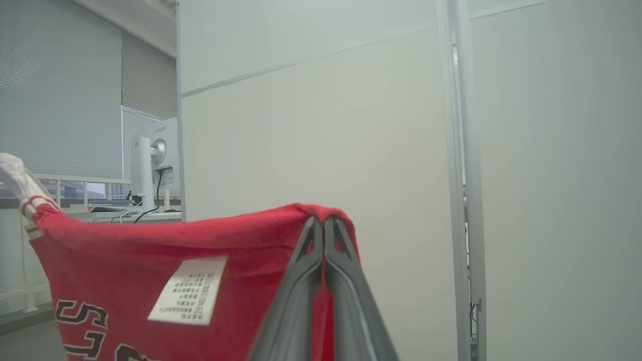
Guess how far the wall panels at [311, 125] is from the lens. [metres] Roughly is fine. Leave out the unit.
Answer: 0.78
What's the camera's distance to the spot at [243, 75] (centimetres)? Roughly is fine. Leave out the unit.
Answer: 86
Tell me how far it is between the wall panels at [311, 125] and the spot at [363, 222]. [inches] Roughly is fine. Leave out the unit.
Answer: 13
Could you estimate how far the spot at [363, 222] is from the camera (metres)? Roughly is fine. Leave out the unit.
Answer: 0.74
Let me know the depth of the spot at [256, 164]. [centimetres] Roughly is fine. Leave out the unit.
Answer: 88
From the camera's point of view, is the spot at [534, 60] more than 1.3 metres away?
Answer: No
